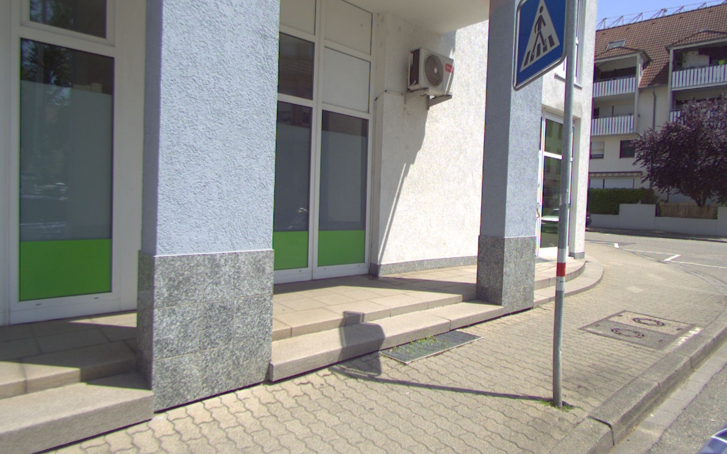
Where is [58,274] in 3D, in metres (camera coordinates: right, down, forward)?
(-2.50, 0.38, 3.71)

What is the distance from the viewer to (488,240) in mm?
5556

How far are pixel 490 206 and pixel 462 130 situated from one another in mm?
2395

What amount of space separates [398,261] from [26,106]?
4692mm

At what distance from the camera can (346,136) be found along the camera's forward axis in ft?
20.1

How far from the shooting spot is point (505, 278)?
542 centimetres

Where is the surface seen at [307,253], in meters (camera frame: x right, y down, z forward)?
(-0.72, 0.33, 5.78)

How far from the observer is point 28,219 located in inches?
141

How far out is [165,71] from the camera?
267cm

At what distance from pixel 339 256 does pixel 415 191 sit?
5.30 feet

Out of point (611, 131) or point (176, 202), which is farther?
point (611, 131)

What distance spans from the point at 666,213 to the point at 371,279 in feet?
91.5

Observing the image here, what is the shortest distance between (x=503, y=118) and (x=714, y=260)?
11604 mm

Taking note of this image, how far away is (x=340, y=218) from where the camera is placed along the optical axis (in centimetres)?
616

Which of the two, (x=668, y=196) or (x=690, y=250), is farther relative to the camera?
(x=668, y=196)

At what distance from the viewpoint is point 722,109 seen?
24.1m

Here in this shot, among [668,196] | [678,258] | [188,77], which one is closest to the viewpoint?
[188,77]

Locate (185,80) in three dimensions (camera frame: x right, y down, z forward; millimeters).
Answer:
(-1100, -876, 2755)

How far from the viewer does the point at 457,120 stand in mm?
7449

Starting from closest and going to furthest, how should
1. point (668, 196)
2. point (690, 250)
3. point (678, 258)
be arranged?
point (678, 258) → point (690, 250) → point (668, 196)

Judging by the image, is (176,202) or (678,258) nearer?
(176,202)

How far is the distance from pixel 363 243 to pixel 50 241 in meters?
3.75

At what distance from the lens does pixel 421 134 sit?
6851mm
